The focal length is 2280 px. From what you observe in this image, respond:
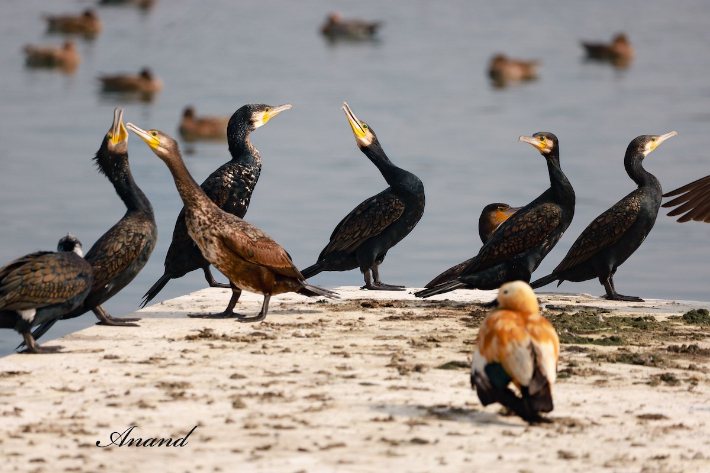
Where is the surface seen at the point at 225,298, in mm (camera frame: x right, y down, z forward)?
(-1019, 488, 18000)

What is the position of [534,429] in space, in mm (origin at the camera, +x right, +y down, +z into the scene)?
(839, 902, 10664)

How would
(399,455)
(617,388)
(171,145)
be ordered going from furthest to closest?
(171,145) > (617,388) > (399,455)

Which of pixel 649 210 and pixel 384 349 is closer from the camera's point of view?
pixel 384 349

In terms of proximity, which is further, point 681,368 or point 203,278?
point 203,278

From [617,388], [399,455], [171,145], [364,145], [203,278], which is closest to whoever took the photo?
[399,455]

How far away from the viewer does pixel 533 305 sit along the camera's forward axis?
11023 millimetres

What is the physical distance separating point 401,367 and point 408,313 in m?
3.64

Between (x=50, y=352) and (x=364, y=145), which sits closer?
(x=50, y=352)

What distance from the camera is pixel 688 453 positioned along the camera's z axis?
10172mm

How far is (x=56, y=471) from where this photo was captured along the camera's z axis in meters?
9.48

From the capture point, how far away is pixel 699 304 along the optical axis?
18078 millimetres

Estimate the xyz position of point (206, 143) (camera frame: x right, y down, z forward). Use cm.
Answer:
(-324, -202, 4991)

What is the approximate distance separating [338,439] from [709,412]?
2.17m

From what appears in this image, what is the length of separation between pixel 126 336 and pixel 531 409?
459 centimetres

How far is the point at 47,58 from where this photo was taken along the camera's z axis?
67.8m

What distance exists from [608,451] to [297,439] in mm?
1384

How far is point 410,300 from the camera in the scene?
17.7 meters

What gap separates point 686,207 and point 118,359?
6297 mm

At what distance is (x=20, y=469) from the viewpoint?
9.52 metres

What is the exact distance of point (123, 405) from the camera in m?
11.2

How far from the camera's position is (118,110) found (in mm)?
15461

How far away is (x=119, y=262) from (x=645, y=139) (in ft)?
19.4
